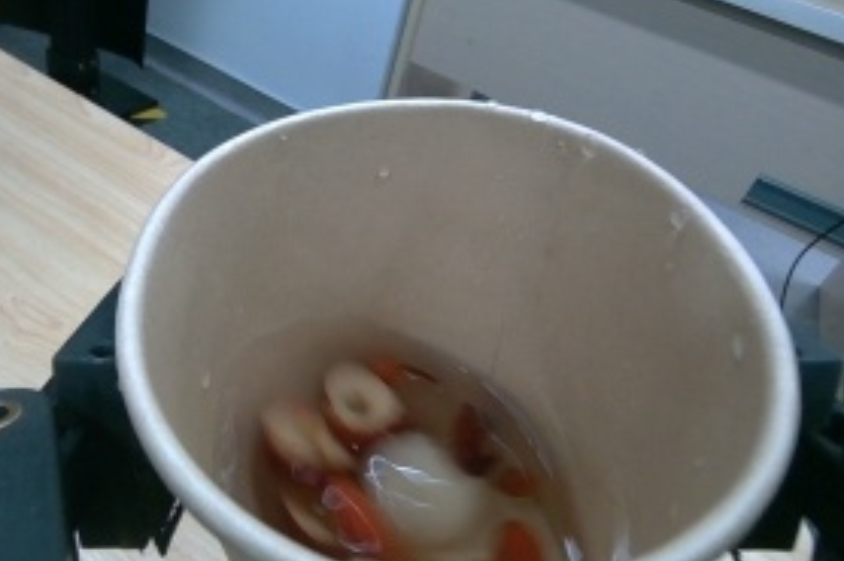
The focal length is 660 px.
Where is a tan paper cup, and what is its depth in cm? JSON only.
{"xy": [459, 344], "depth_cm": 12.9}
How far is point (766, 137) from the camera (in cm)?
122.1
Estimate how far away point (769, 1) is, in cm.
110.3
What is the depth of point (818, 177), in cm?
120.2
